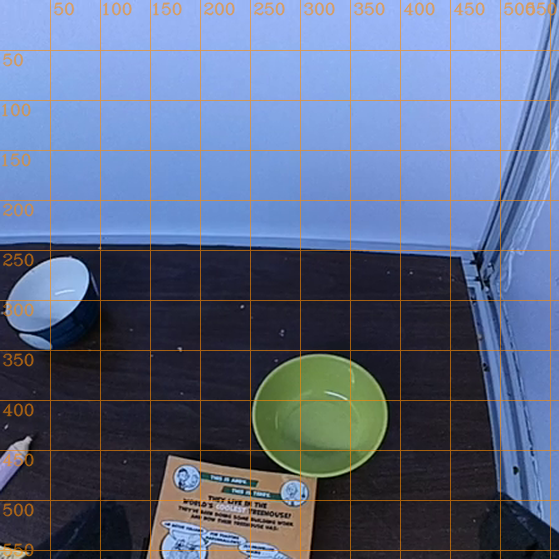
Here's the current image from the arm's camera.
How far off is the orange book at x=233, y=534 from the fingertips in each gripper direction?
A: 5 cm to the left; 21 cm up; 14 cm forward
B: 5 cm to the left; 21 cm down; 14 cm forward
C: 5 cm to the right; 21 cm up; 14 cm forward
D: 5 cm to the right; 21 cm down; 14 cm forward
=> B: 5 cm to the left; 21 cm down; 14 cm forward
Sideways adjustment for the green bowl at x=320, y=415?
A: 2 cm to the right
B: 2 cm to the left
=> A: 2 cm to the right
